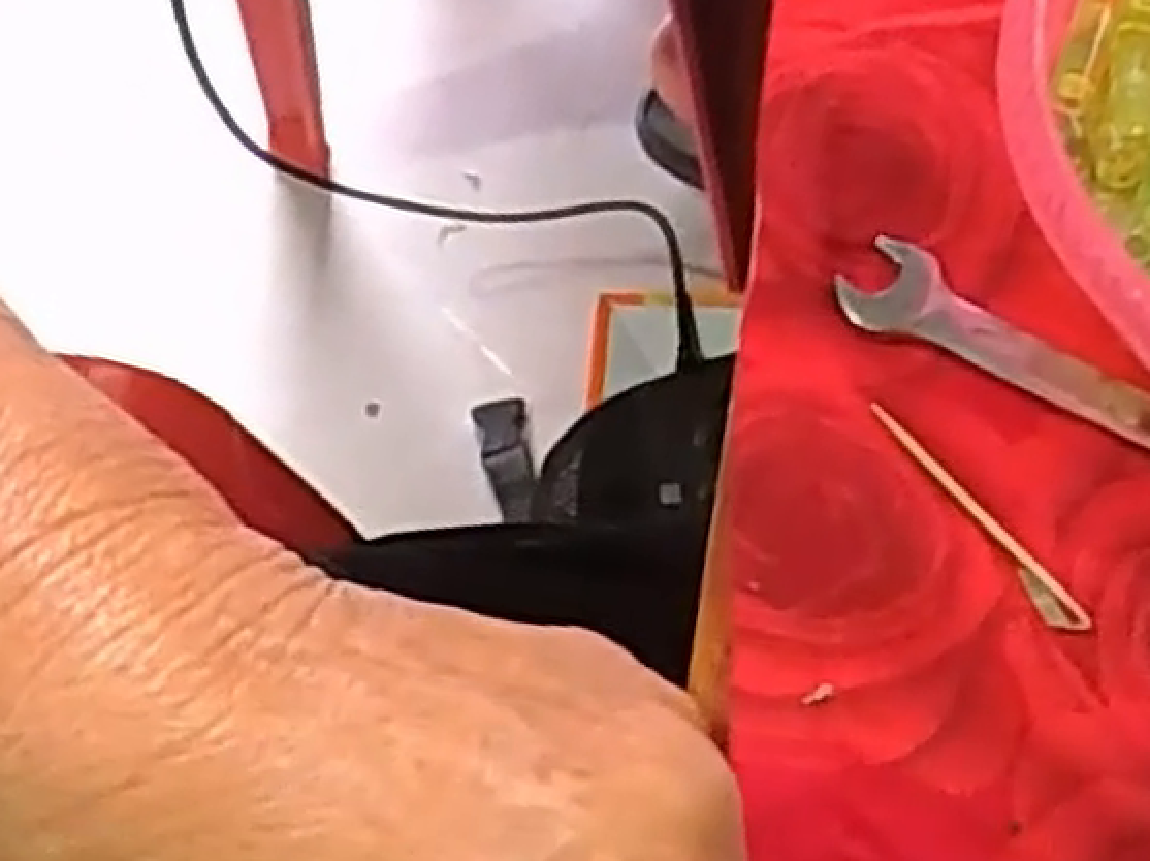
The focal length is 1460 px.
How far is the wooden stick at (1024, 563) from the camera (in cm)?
29.7
